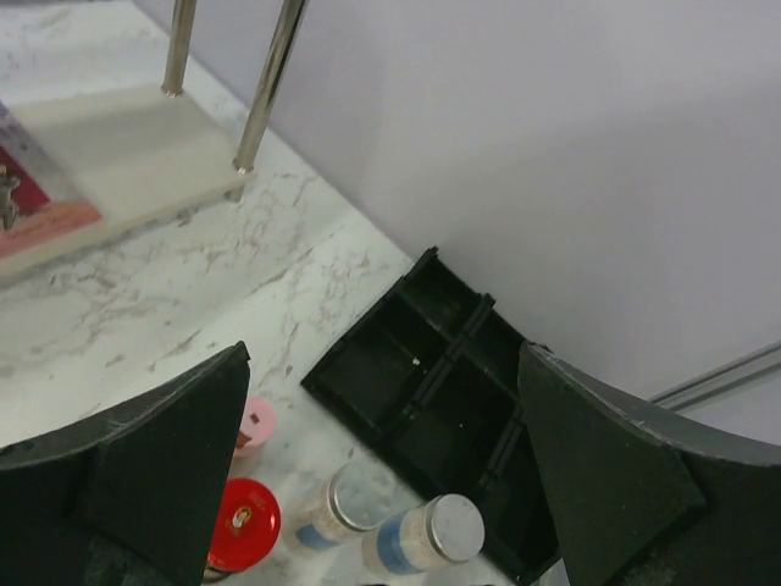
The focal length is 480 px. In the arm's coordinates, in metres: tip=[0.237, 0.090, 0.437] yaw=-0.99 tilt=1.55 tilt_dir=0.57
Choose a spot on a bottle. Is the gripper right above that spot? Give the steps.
Bottle: at (350, 503)
Going straight down, the gripper lands at: (179, 573)
Gap right in the image ≈ 0.105 m
Gap up in the image ≈ 0.038 m
Image right, in the arm's axes = (cos(yaw), sin(yaw)) = (cos(-0.99), sin(-0.99)) = (0.549, -0.836)
Image up, in the arm's axes = (-sin(yaw), cos(yaw)) = (0.836, 0.549)
Move = gap right × image right + gap up × image up = 0.105 × (0.549, -0.836) + 0.038 × (0.836, 0.549) = (0.089, -0.067) m
Goal = tip + move = (0.237, 0.090) + (0.089, -0.067) = (0.326, 0.023) m
Length of the move = √(0.089² + (-0.067)²) = 0.111 m
Lined up (within 0.02 m)? 0.111 ≥ 0.02, so no
